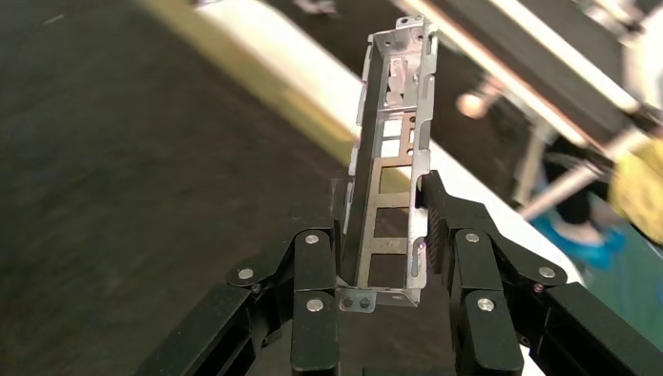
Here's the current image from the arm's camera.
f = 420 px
Looking at this photo, what's the depth of the spot at (98, 140) in millimeters? No need to be exact. 318
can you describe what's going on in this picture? a black two-fingered gripper has a long, silvery metal part with cutouts between its fingers. behind it there's a dark surface with a yellowish and white strip running diagonally. the background on the right is blurry, with some light-coloured frame pieces and patches of blue and yellow.
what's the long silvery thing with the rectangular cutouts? it's a narrow metal bracket or frame, with side walls and a row of rectangular openings.
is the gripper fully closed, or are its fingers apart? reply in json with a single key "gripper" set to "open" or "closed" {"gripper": "open"}
